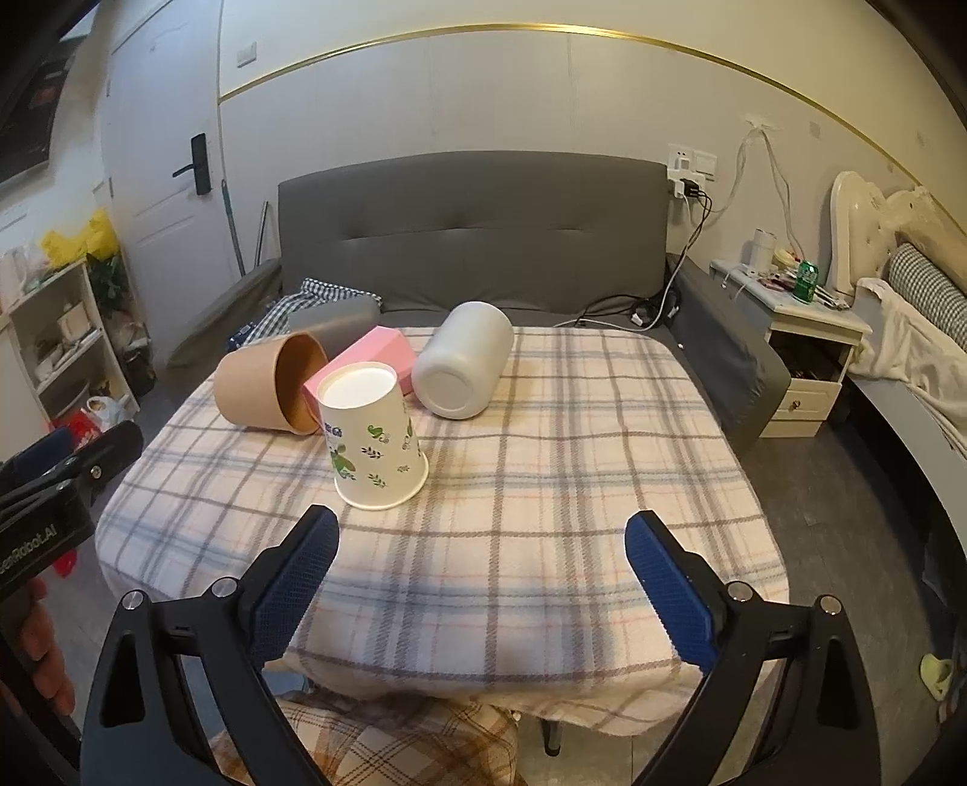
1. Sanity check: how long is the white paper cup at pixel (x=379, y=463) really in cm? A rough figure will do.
My estimate is 10 centimetres.
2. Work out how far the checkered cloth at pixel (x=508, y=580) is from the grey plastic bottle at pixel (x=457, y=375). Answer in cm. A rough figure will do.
Looks like 16 centimetres.
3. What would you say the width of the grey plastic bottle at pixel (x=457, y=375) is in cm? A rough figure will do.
Roughly 6 centimetres.
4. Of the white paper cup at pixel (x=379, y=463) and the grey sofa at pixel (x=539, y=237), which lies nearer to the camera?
The white paper cup is nearer.
